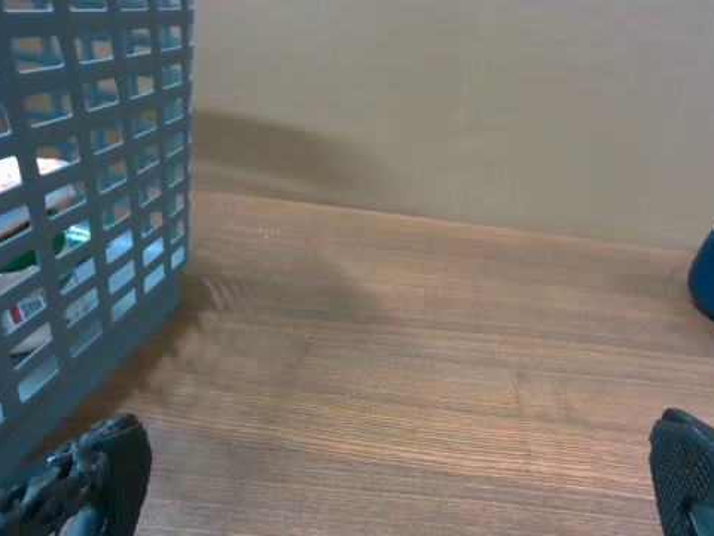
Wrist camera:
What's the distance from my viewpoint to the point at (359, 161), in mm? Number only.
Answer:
611
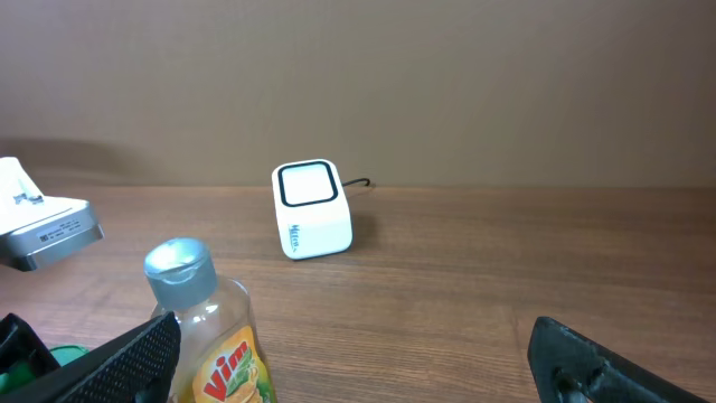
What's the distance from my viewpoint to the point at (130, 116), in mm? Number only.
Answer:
678
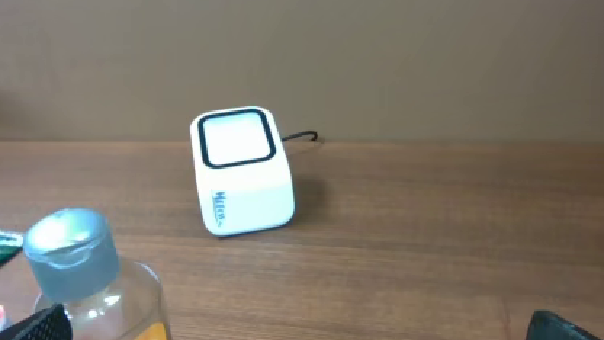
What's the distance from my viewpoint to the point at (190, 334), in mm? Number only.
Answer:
347
